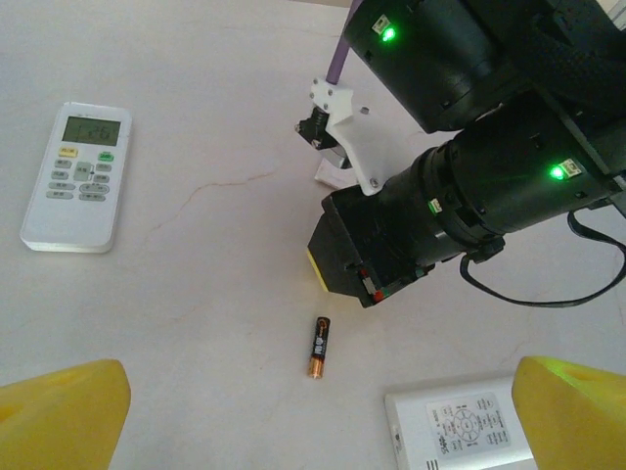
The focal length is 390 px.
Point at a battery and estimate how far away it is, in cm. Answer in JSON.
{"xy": [323, 325], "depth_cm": 28.1}
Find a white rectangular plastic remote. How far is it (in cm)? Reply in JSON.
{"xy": [74, 201], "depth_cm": 26.8}
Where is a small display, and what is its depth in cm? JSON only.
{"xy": [81, 129], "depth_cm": 29.9}
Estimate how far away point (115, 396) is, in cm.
8.9
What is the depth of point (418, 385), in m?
0.286
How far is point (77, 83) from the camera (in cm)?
34.0
